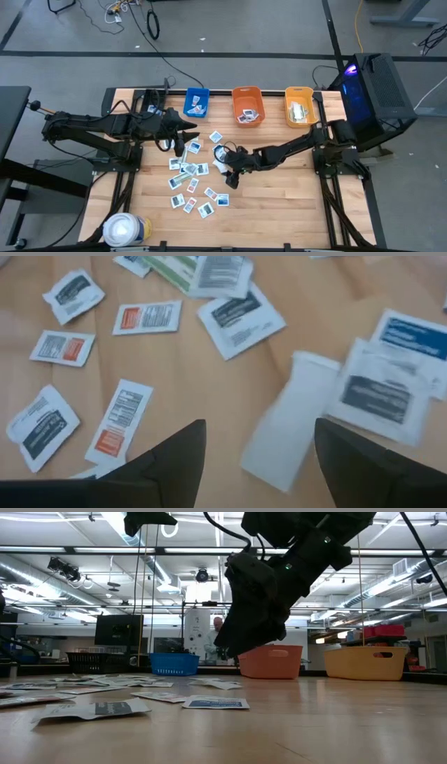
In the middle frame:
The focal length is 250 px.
<question>Identify whether the plain white rectangular packet located at (289, 423) is left or right of the gripper in the image.</question>
<answer>right</answer>
<question>How far in the gripper's pointing direction does the plain white rectangular packet located at (289, 423) lie beyond the fingertips? In centimetres, please. Leave out the unit.</question>
<answer>4.0</answer>
